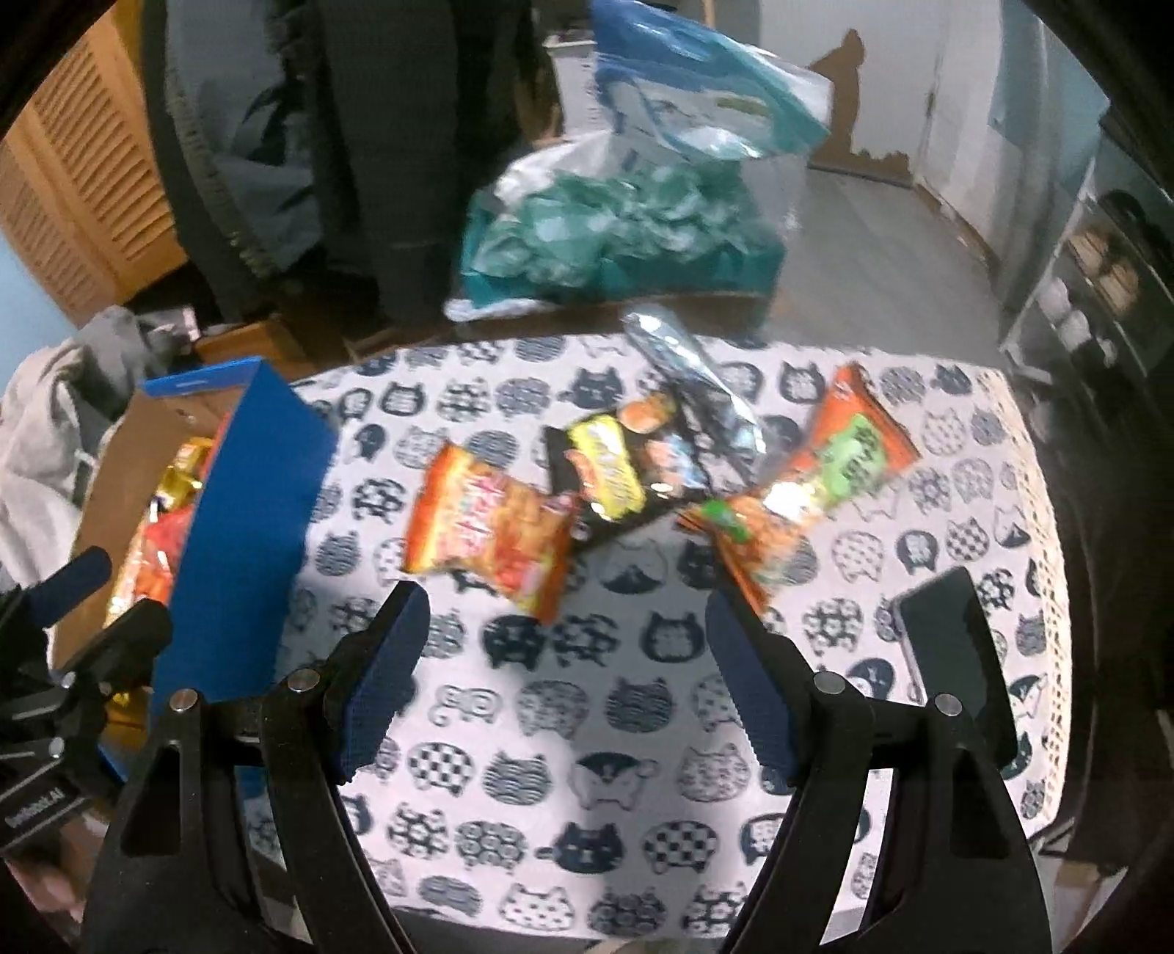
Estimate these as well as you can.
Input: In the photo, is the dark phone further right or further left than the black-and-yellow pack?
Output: right
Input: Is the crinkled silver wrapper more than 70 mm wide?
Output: No
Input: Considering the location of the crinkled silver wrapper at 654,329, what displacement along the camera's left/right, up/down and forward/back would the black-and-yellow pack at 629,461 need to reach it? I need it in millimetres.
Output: right by 21, up by 91 and forward by 17
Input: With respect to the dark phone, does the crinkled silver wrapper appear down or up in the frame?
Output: up
